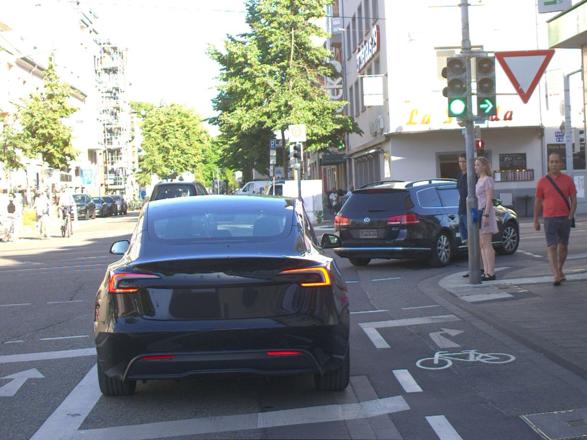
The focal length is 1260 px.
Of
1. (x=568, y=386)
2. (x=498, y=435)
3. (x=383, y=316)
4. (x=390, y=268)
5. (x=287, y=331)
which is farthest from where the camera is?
(x=390, y=268)

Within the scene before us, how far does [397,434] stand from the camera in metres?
7.81

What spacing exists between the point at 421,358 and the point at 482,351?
1.94 ft

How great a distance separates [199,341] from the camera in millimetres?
8216

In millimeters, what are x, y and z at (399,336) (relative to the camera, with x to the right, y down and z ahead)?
(1031, 1126, 12217)

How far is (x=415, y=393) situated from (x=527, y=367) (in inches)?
48.1

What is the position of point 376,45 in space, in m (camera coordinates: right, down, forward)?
(3.52, -7.32, 53.01)

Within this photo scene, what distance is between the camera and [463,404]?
28.3 ft

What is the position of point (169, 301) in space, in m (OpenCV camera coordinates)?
(-0.81, 0.53, 8.24)

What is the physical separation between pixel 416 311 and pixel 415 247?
5.84 m

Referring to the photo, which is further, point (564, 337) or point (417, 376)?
point (564, 337)

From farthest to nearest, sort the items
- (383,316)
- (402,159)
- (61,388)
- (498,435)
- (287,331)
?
1. (402,159)
2. (383,316)
3. (61,388)
4. (287,331)
5. (498,435)

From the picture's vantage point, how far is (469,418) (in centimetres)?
811

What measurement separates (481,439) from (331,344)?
1313 millimetres

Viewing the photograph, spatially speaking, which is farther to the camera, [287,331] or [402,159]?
[402,159]

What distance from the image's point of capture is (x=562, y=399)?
28.1ft

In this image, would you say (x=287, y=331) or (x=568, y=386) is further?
(x=568, y=386)

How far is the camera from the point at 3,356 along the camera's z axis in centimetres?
1190

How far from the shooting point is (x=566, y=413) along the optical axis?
26.5 ft

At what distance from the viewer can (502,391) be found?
355 inches

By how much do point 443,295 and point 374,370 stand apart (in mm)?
6275

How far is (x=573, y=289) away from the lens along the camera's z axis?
1621cm

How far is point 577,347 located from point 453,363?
3.48 feet
